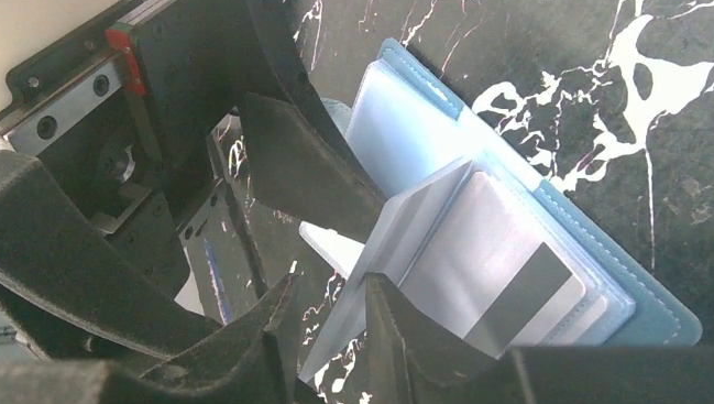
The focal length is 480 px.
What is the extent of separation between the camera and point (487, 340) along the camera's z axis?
0.16 metres

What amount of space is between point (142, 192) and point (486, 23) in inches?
5.22

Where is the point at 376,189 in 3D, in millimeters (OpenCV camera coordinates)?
(8, -5, 191)

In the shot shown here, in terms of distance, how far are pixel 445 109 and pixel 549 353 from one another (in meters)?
0.16

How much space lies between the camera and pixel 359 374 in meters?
0.24

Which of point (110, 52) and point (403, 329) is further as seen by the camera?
point (110, 52)

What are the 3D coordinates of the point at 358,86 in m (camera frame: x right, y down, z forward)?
(0.000, -0.058, 0.241)

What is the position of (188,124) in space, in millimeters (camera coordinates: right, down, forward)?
(-58, -26, 162)

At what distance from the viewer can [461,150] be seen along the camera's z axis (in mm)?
174

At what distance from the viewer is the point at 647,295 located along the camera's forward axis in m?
0.12

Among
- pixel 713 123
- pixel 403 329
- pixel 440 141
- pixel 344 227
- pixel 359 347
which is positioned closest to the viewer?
pixel 403 329

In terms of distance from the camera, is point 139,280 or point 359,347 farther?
point 359,347

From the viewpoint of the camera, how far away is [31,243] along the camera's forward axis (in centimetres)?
9.4

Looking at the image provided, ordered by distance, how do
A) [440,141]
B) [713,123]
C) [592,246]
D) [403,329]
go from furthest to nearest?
[440,141] → [592,246] → [713,123] → [403,329]

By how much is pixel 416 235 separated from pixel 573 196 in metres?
0.05

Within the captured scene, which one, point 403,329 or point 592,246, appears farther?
point 592,246

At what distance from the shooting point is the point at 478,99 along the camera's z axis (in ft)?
0.58

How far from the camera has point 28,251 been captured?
0.09m

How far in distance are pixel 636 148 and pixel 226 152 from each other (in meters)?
0.34

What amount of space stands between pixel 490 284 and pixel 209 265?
0.35m

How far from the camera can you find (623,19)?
5.25 inches

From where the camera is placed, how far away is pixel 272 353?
0.09 meters

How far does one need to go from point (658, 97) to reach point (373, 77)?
0.11m
